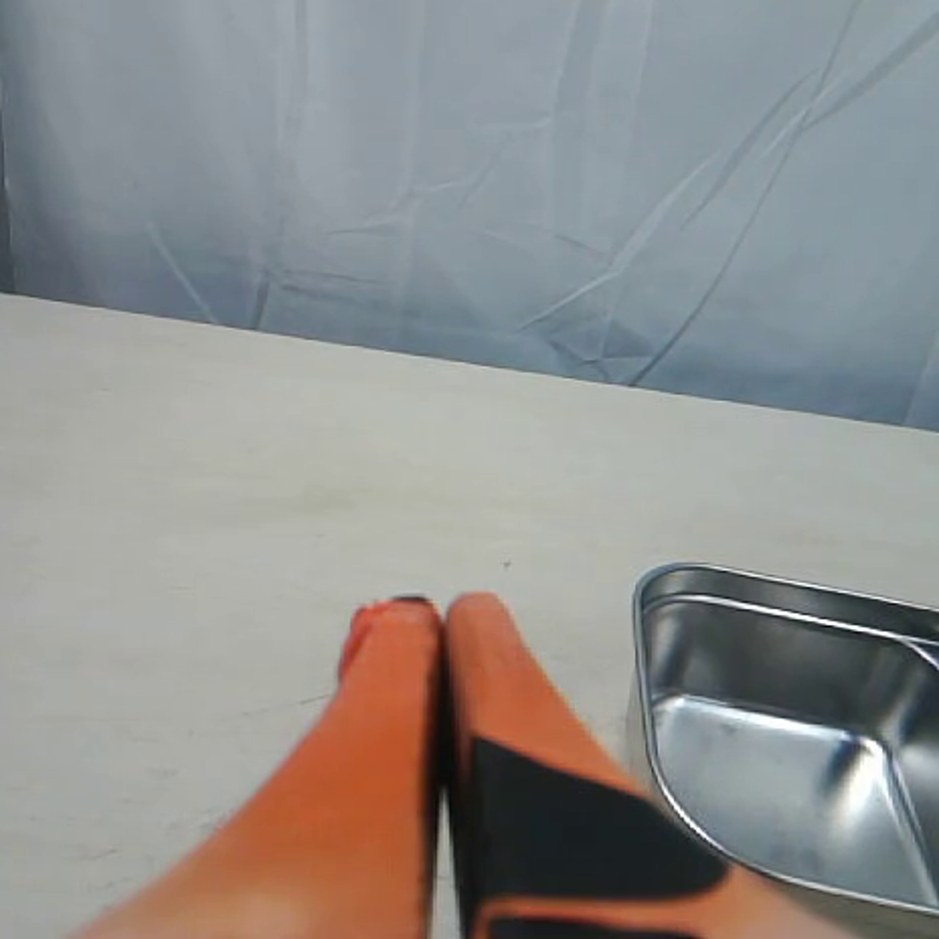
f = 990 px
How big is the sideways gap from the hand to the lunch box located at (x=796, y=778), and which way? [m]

Probably 0.141 meters to the right.

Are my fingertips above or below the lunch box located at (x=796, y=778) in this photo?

The fingertips appear above the lunch box located at (x=796, y=778) in the photo.

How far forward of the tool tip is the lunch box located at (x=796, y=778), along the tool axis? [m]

0.217 meters along the approach axis.

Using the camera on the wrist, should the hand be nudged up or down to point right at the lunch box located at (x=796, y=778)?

It has to go down to point at the lunch box located at (x=796, y=778).

